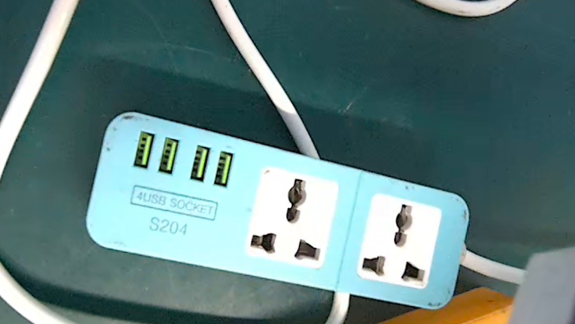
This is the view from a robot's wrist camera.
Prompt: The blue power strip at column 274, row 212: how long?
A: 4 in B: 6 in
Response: B

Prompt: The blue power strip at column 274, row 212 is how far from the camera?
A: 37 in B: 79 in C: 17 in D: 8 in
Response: D

